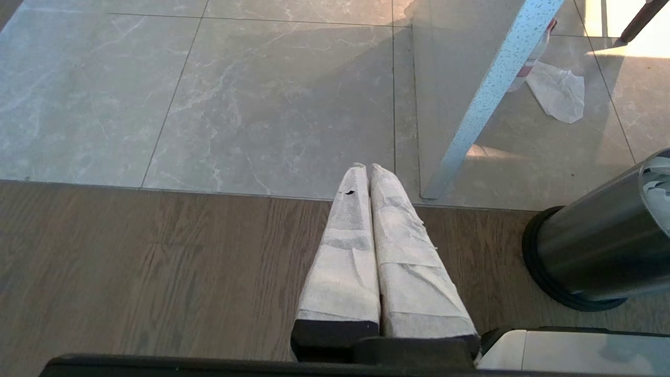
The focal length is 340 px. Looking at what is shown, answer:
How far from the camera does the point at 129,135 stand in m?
0.877

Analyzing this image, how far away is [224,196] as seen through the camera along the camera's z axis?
802mm

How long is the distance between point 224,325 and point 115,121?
2.037ft

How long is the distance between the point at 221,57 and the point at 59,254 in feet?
2.140

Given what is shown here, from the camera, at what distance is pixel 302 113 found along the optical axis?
36.06 inches

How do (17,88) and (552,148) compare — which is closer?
(552,148)

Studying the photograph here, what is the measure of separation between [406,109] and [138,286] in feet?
2.526

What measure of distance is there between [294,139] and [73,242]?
0.553 meters

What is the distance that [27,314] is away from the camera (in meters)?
0.684

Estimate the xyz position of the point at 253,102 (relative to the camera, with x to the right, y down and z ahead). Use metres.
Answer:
(-0.222, -0.248, 0.931)

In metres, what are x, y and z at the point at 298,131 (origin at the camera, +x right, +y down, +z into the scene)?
(-0.094, -0.161, 0.889)

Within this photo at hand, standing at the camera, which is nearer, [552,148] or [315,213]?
[315,213]

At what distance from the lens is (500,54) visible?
0.419 m

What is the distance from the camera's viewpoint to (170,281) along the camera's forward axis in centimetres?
71.3

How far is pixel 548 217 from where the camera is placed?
2.463 feet

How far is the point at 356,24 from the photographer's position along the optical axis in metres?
1.073

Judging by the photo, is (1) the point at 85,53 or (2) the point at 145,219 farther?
(1) the point at 85,53
